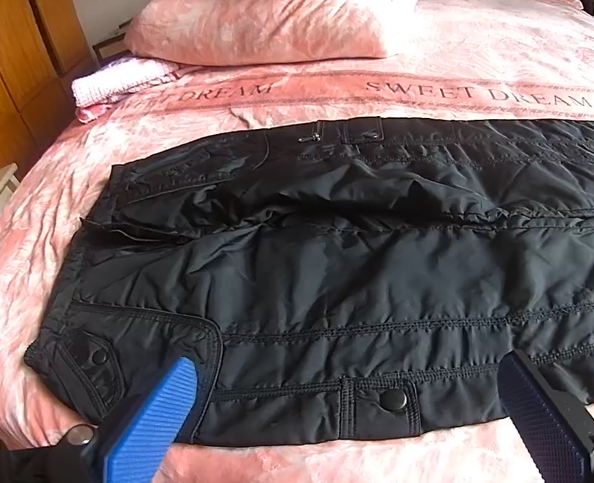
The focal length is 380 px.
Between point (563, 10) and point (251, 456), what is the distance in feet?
5.10

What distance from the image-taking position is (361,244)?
355 millimetres

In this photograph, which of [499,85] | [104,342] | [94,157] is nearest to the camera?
[104,342]

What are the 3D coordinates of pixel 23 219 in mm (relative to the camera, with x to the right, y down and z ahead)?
(-507, -42, 554)

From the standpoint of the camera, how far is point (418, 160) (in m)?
0.40

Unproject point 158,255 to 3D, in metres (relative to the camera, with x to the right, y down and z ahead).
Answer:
(-0.146, 0.015, 0.375)

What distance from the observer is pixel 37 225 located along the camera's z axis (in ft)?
1.72

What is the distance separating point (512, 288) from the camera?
289 millimetres

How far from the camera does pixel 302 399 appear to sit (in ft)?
0.86

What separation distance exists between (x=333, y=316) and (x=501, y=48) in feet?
2.46

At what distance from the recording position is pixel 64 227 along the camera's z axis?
49.3cm

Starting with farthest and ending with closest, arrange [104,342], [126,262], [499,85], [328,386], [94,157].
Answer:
[94,157] → [499,85] → [126,262] → [104,342] → [328,386]

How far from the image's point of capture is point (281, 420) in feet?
0.82

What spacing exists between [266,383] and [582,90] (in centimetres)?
72.3

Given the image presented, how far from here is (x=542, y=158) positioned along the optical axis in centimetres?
37.7

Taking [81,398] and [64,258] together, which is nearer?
[81,398]

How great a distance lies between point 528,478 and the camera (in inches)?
7.19

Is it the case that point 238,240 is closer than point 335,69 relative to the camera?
Yes

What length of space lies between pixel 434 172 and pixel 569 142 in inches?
8.57

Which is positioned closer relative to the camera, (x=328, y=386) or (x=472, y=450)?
(x=472, y=450)

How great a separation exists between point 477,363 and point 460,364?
14 mm

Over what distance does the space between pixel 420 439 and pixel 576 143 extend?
0.43 metres

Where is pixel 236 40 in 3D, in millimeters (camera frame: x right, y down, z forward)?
(-138, -420, 704)
